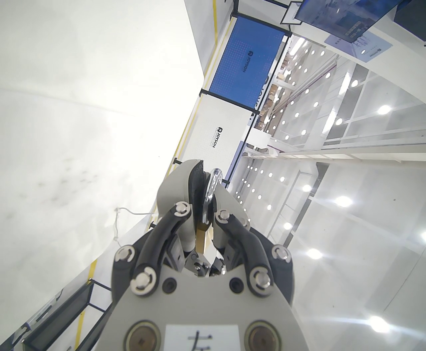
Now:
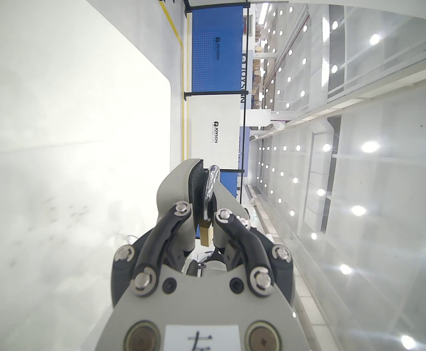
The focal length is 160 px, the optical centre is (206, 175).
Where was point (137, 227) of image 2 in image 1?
[126, 208]
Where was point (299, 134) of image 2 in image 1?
[287, 167]
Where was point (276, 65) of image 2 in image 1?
[290, 97]
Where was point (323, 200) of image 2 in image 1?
[287, 234]
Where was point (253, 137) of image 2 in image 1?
[246, 154]
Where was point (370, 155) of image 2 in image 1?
[341, 208]
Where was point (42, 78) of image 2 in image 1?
[114, 34]
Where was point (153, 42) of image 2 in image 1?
[192, 29]
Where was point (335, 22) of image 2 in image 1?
[356, 81]
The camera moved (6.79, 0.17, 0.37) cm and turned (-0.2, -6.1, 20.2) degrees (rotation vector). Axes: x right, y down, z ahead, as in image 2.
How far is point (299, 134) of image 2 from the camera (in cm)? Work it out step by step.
Same point in image 1: (287, 167)
Lens distortion: small
With the camera's turn undone = (287, 167) rotated by (0.2, 6.1, -20.2) degrees = (301, 134)
Disparity in x = 301 - 299 = 2 px, too small to triangulate
Depth by eye ≈ 922.8 cm
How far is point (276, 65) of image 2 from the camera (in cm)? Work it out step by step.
Same point in image 1: (290, 97)
Lens distortion: too large to triangulate
Depth by eye ≈ 959.2 cm
